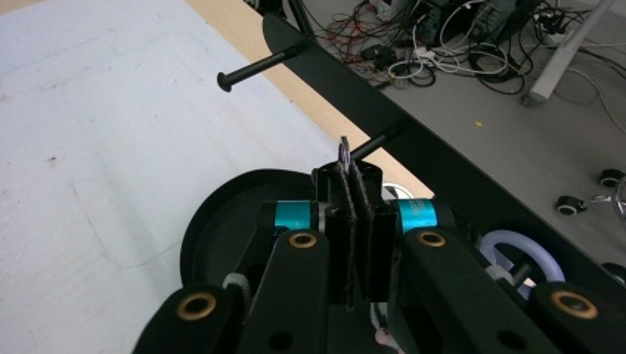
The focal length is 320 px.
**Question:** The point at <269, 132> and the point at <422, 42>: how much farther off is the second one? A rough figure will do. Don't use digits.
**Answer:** one hundred twelve centimetres

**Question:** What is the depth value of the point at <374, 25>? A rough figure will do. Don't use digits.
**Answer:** one hundred fifty-six centimetres

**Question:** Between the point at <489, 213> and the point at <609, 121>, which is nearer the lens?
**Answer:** the point at <489, 213>

